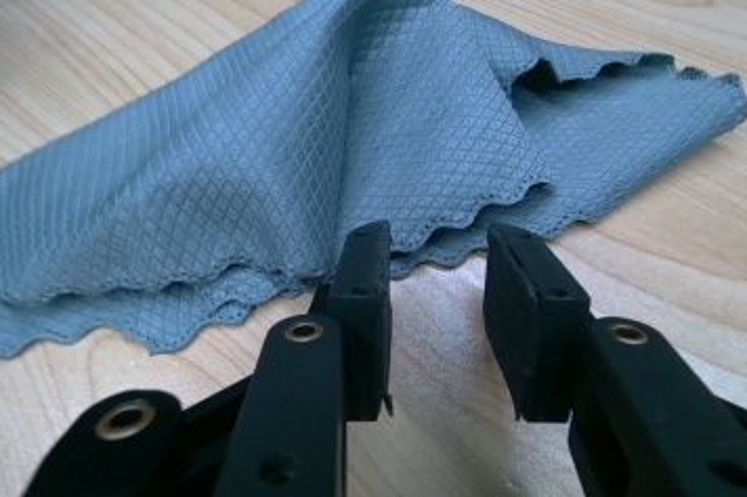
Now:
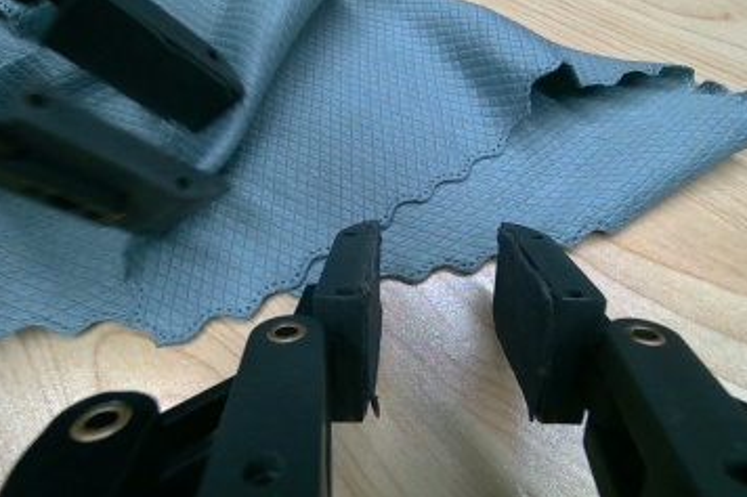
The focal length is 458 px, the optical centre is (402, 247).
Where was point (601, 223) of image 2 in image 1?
[582, 212]
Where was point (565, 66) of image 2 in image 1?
[543, 62]
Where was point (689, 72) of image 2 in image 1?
[669, 59]
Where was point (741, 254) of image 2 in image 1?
[725, 238]
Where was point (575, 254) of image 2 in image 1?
[558, 245]
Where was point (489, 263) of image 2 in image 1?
[473, 257]
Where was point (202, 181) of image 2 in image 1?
moved
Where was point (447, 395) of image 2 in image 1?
[433, 387]
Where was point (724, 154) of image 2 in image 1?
[705, 138]
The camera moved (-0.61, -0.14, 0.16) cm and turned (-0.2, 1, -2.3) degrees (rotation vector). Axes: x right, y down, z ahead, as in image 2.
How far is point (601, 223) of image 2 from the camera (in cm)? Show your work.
Same point in image 1: (582, 212)
Lens distortion: small
Without the rotation = (582, 212) rotated by (0.2, -1, 2.3) degrees = (574, 218)
Disparity in x = 574 − 601 = -27 px
Pixels from centre = 574 − 402 = 172 px
Depth = (focal length × move right − pixels from centre × move ahead) / disparity = (458 × (-0.61) − 172 × 0.16) / (-27) = (-279.38 − 27.52) / (-27) = -306.9 / (-27) = 11.4 cm
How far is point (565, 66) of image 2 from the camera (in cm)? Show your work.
Same point in image 1: (543, 62)
Lens distortion: small
Without the rotation = (543, 62) rotated by (0.2, -1, 2.3) degrees = (542, 67)
Disparity in x = 542 − 565 = -23 px
Pixels from centre = 542 − 402 = 140 px
Depth = (focal length × move right − pixels from centre × move ahead) / disparity = (458 × (-0.61) − 140 × 0.16) / (-23) = (-279.38 − 22.4) / (-23) = -301.78 / (-23) = 13.1 cm
